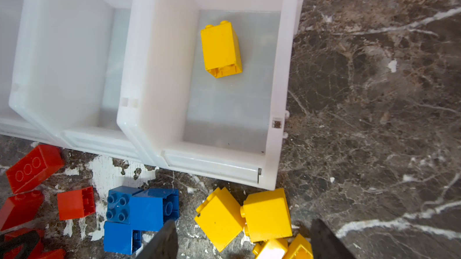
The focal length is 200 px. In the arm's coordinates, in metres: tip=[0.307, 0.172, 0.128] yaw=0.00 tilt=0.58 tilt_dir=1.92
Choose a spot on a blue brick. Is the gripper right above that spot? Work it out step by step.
Blue brick: at (121, 194)
Going straight down, the gripper lands at: (261, 187)
Gap right in the picture: about -0.162 m
Gap up in the picture: about -0.020 m
Picture right, in the arm's axes = (cos(yaw), sin(yaw)) = (cos(0.00), sin(0.00)) = (1.000, 0.000)
Picture up, in the arm's axes = (-sin(yaw), cos(yaw)) = (0.000, 1.000)
Move = gap right * picture right + gap up * picture up = -0.162 * (1.000, 0.000) + (-0.020) * (0.000, 1.000) = (-0.162, -0.020) m
New position = tip + move = (0.307, 0.172) + (-0.162, -0.020) = (0.145, 0.152) m
Distance to move = sqrt((-0.162)^2 + (-0.020)^2) = 0.163 m
Lined up (within 0.02 m)? 0.163 >= 0.02, so no
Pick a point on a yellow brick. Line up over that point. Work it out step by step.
Yellow brick: at (220, 220)
Going straight down, the gripper lands at: (261, 187)
Gap right in the picture: about -0.040 m
Gap up in the picture: about -0.032 m
Picture right, in the arm's axes = (cos(yaw), sin(yaw)) = (cos(0.00), sin(0.00)) = (1.000, 0.000)
Picture up, in the arm's axes = (-sin(yaw), cos(yaw)) = (0.000, 1.000)
Move = gap right * picture right + gap up * picture up = -0.040 * (1.000, 0.000) + (-0.032) * (0.000, 1.000) = (-0.040, -0.032) m
New position = tip + move = (0.307, 0.172) + (-0.040, -0.032) = (0.267, 0.140) m
Distance to move = sqrt((-0.040)^2 + (-0.032)^2) = 0.051 m
Lined up before moving (within 0.02 m)? 0.051 >= 0.02, so no
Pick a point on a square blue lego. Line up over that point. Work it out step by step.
Square blue lego: at (154, 205)
Going straight down, the gripper lands at: (261, 187)
Gap right in the picture: about -0.111 m
Gap up in the picture: about -0.024 m
Picture right, in the arm's axes = (cos(yaw), sin(yaw)) = (cos(0.00), sin(0.00)) = (1.000, 0.000)
Picture up, in the arm's axes = (-sin(yaw), cos(yaw)) = (0.000, 1.000)
Move = gap right * picture right + gap up * picture up = -0.111 * (1.000, 0.000) + (-0.024) * (0.000, 1.000) = (-0.111, -0.024) m
New position = tip + move = (0.307, 0.172) + (-0.111, -0.024) = (0.196, 0.148) m
Distance to move = sqrt((-0.111)^2 + (-0.024)^2) = 0.114 m
Lined up before moving (within 0.02 m)? 0.114 >= 0.02, so no
